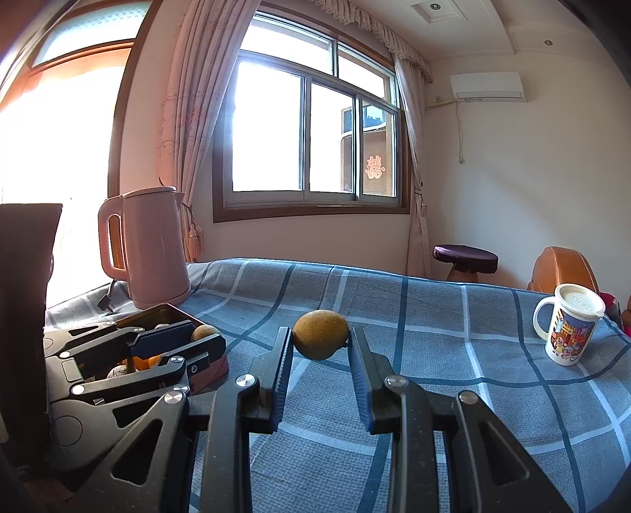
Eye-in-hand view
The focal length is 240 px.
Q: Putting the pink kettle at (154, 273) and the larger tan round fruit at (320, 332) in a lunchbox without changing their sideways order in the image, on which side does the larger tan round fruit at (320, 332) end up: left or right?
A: Right
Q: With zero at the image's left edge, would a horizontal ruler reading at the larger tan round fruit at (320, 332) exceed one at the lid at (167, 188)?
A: Yes
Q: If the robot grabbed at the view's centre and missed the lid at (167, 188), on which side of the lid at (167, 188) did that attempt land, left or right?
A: Right
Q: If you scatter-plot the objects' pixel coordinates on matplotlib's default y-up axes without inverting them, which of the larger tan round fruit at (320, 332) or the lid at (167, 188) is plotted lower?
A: The lid
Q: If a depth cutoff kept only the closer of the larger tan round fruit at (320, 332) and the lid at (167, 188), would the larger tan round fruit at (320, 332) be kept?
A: Yes
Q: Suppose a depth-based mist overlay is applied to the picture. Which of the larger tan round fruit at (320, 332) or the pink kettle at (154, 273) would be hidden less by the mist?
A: The larger tan round fruit
